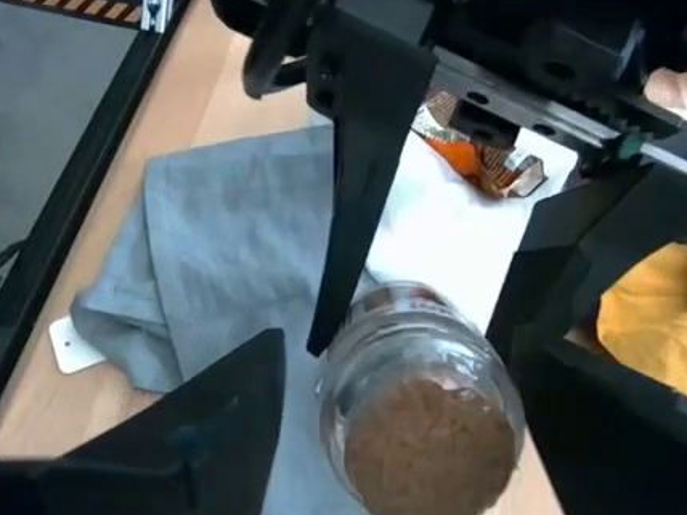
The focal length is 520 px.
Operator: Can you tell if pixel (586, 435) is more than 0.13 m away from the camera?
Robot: No.
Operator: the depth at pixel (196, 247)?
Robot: 0.319 m.
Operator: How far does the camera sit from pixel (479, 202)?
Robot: 0.380 m.
